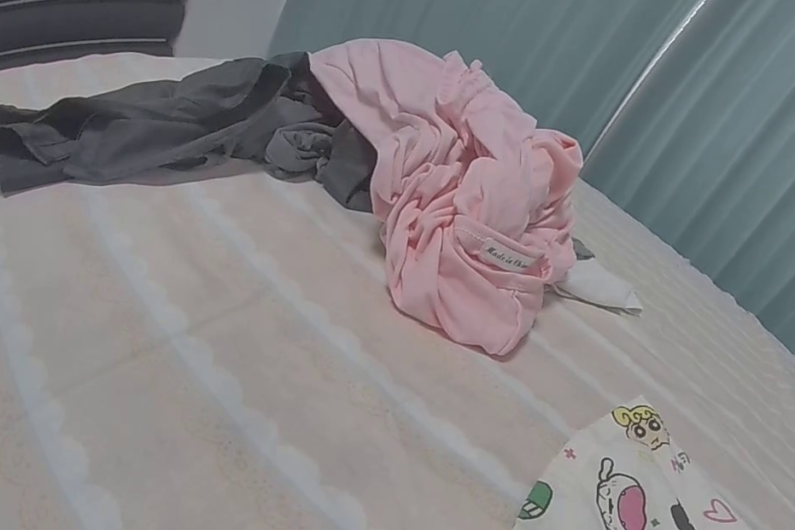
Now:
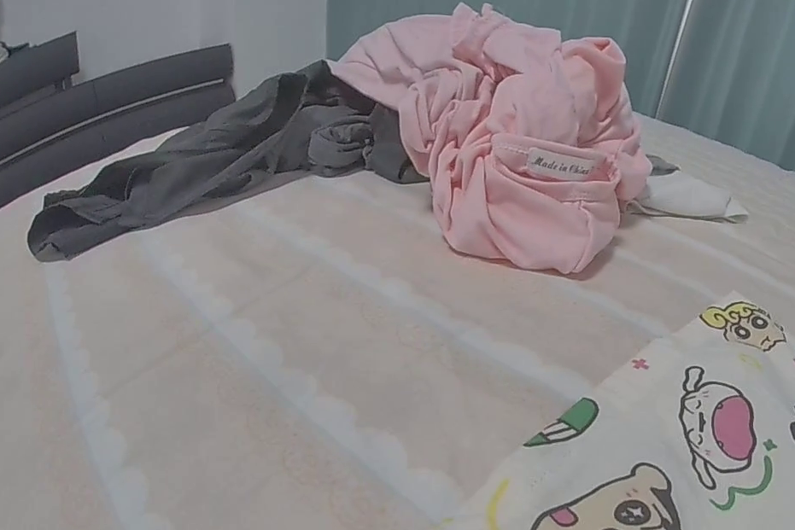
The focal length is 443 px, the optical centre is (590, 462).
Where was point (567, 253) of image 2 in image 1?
[496, 336]
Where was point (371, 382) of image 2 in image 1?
[330, 439]
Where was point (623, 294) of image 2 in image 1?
[535, 383]
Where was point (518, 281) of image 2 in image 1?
[450, 353]
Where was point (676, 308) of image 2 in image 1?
[575, 402]
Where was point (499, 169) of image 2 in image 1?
[455, 247]
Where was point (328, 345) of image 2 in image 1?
[287, 391]
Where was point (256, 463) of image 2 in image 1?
[231, 505]
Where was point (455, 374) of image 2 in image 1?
[401, 443]
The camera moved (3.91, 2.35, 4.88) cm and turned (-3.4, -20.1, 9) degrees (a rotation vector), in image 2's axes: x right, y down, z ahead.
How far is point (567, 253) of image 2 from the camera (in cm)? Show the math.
In image 1: (496, 336)
Lens distortion: too large to triangulate
Depth ~ 25.0 cm
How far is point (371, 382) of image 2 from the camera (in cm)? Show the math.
In image 1: (330, 439)
Lens distortion: too large to triangulate
Depth ~ 16.9 cm
